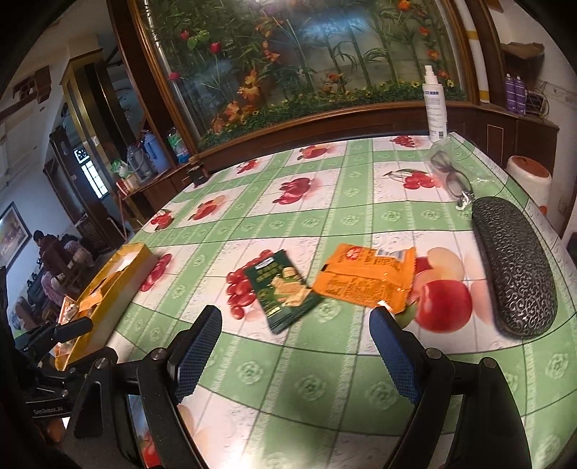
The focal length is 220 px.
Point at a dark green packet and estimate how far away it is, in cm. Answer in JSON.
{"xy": [283, 293], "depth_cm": 20.0}
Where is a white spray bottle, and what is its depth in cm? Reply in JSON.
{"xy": [435, 106], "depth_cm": 30.6}
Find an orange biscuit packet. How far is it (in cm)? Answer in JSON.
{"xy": [369, 277], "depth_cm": 17.8}
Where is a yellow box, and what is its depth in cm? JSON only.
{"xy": [135, 261], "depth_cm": 30.4}
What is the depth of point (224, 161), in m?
1.344
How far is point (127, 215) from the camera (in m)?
1.922
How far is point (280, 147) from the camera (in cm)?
120.1
